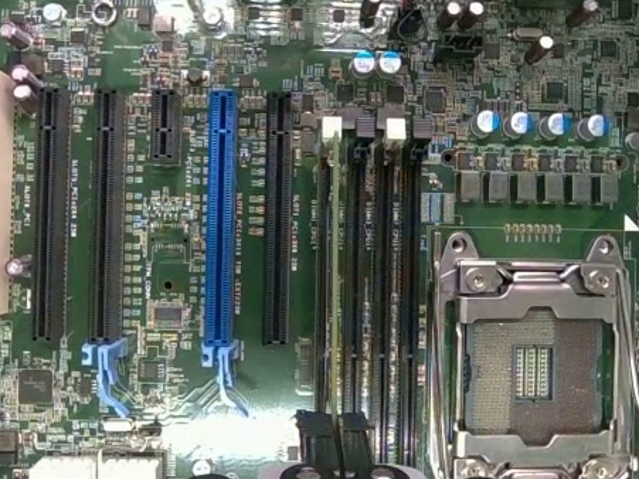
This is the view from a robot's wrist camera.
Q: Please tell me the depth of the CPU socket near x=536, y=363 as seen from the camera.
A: In this image, the depth of the CPU socket near x=536, y=363 is roughly 21.0 cm.
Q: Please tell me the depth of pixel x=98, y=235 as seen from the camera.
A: In this image, the depth of pixel x=98, y=235 is roughly 20.2 cm.
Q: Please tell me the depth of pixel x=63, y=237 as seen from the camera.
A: In this image, the depth of pixel x=63, y=237 is roughly 20.1 cm.
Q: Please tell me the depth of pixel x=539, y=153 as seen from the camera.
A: In this image, the depth of pixel x=539, y=153 is roughly 21.2 cm.
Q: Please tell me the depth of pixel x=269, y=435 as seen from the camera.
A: In this image, the depth of pixel x=269, y=435 is roughly 20.7 cm.
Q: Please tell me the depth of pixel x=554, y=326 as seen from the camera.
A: In this image, the depth of pixel x=554, y=326 is roughly 21.0 cm.
